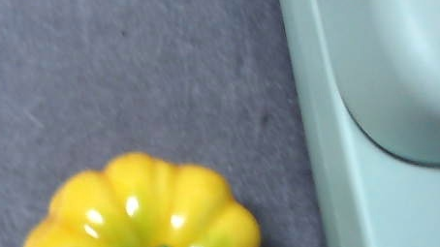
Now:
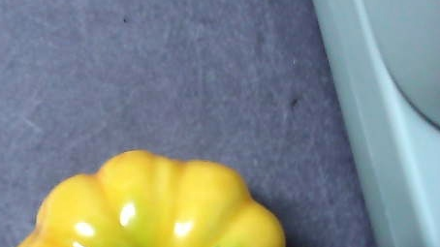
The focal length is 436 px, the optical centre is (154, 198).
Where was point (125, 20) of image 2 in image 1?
[123, 34]
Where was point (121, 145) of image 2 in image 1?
[114, 145]
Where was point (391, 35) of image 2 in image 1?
[345, 73]
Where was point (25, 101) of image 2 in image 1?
[29, 98]
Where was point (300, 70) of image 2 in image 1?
[273, 91]
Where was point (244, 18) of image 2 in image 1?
[228, 43]
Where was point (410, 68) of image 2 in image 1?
[358, 100]
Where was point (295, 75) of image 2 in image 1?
[268, 95]
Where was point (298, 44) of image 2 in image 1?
[272, 69]
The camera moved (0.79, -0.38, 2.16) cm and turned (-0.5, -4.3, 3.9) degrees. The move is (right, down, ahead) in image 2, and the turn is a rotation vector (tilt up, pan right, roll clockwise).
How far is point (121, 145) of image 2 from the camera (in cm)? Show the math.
In image 1: (114, 145)
Lens distortion: small
With the camera's turn undone = (114, 145) rotated by (0.5, 4.3, -3.9) degrees = (143, 143)
Shift in x = 143 - 121 = 22 px
Pixels from centre = 143 - 154 = -11 px
Depth = (focal length * move right - pixels from centre * move ahead) / shift = (436 * 0.79 - (-11) * 2.16) / 22 = (344.44 - (-23.76)) / 22 = 368.2 / 22 = 16.7 cm
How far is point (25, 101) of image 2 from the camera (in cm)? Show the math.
In image 1: (29, 98)
Lens distortion: small
With the camera's turn undone = (29, 98) rotated by (0.5, 4.3, -3.9) degrees = (57, 103)
Shift in x = 57 - 25 = 32 px
Pixels from centre = 57 - 154 = -97 px
Depth = (focal length * move right - pixels from centre * move ahead) / shift = (436 * 0.79 - (-97) * 2.16) / 32 = (344.44 - (-209.52)) / 32 = 553.96 / 32 = 17.3 cm
